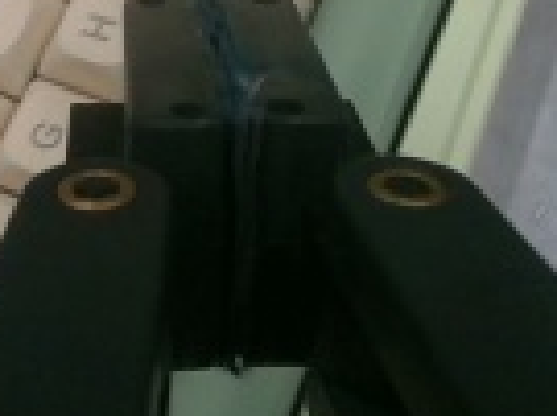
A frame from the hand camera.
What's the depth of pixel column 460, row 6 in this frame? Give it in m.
Around 0.142m.
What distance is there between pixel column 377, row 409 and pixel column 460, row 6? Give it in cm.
Around 8.0cm.
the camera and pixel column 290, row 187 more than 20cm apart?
Nope.
